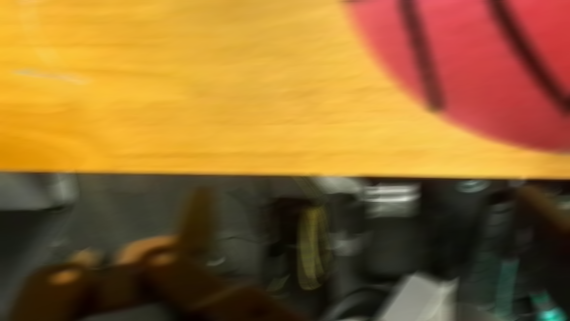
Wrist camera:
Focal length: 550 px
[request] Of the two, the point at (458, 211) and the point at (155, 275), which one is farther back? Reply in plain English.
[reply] The point at (458, 211), it's more distant.
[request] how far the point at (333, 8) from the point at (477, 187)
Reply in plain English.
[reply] Estimated: 334 mm.
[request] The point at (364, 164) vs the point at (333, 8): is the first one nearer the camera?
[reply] nope
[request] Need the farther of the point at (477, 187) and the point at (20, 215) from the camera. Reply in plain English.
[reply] The point at (20, 215), I'd say.
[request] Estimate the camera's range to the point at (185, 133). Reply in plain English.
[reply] It's about 303 mm away.
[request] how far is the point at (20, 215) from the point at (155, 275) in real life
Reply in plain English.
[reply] 1134 mm or so.
